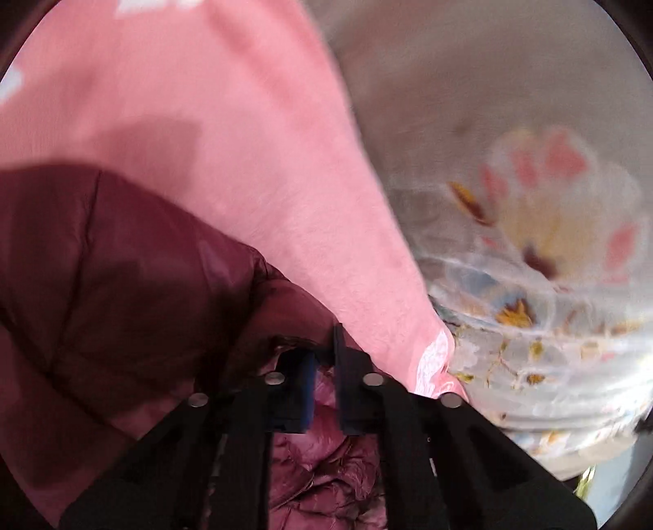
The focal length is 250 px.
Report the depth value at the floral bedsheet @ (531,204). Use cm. 15.1 cm or so.
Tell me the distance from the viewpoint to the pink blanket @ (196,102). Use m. Around 0.096 m.
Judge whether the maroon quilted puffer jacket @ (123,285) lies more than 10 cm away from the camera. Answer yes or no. No
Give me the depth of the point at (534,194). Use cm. Somewhere near 14.3 cm.
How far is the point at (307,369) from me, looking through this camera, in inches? Maybe 3.5 in.
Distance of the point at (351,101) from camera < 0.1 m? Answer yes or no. No
